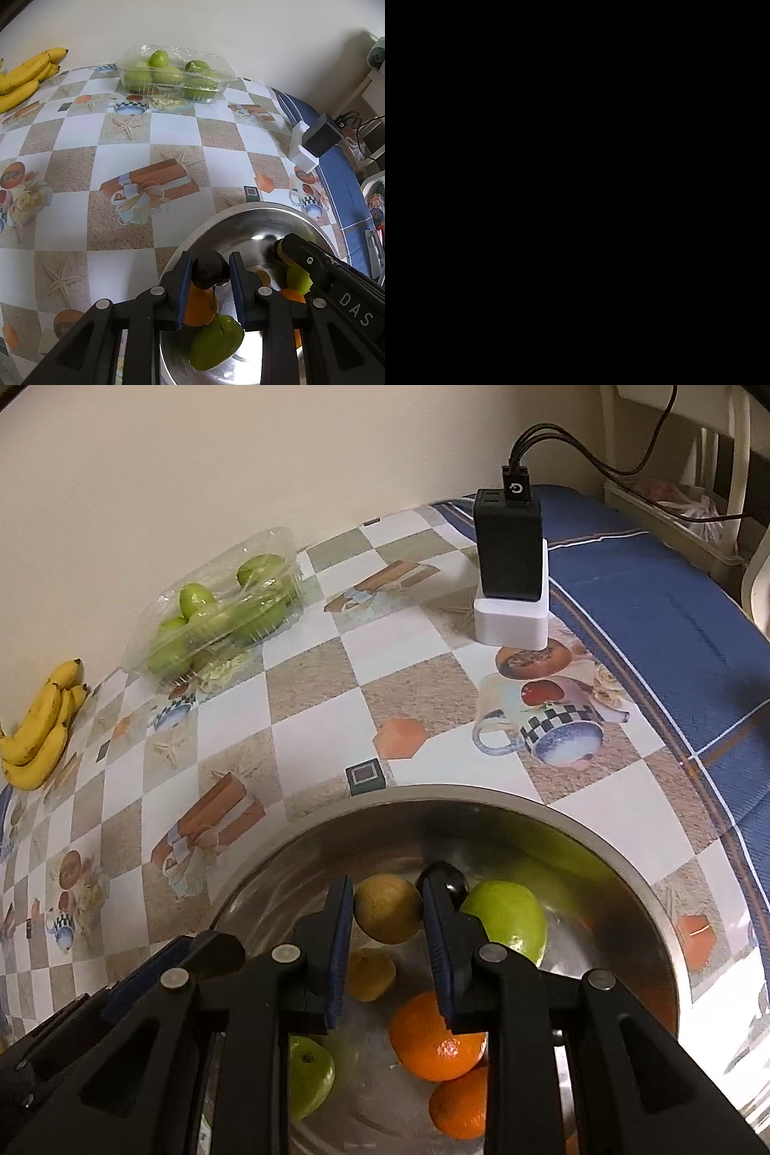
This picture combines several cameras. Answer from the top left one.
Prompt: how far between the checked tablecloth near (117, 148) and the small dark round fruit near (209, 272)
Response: 169 millimeters

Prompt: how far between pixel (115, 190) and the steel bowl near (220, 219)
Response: 108 millimeters

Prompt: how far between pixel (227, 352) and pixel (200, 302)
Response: 50 millimeters

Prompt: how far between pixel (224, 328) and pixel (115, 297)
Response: 95 millimeters

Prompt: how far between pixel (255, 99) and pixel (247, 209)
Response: 292 millimeters

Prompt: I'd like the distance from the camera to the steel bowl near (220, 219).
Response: 150 millimeters

